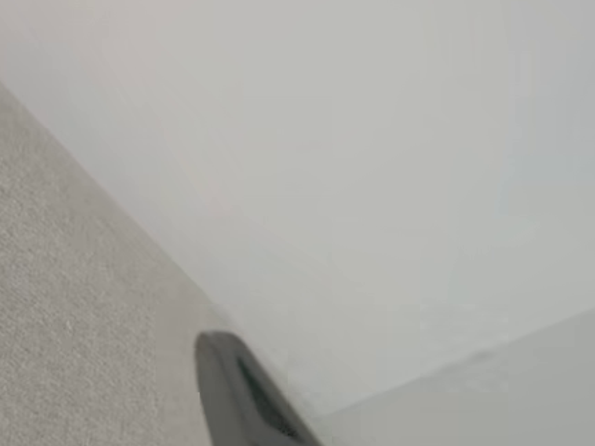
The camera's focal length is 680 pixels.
**What's the range from the camera to pixel (267, 193)? Report lengths in centimetres. Digits only.**
68.3

**What's the range from the camera to pixel (66, 15)? Report lengths in centimetres. Digits only.**
53.7

**What's the range from the camera to pixel (152, 273)? Report lengths in centimetres. Digits only.**
40.0

**What's the range from the camera to pixel (48, 322)? Report lengths in centimetres. Digits only.**
27.7

